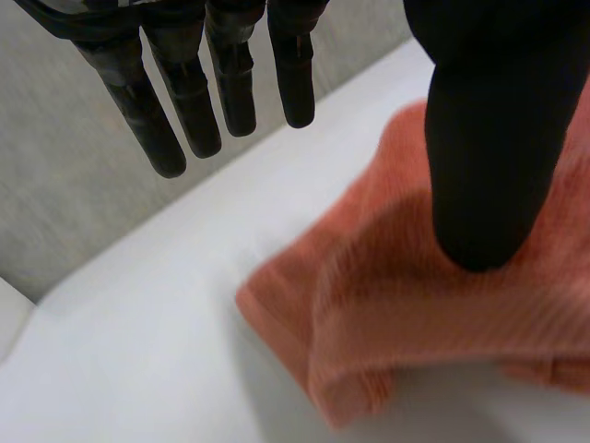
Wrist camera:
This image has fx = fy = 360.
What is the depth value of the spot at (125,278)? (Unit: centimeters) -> The camera is 40.4 cm from the spot at (125,278).
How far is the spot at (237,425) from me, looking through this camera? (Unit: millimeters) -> Approximately 168 mm.
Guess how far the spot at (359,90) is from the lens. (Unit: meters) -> I'd estimate 0.518 m.
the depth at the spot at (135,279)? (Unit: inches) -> 15.1 in.
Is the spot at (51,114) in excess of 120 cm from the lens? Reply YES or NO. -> NO
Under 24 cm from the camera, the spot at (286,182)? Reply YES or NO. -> NO
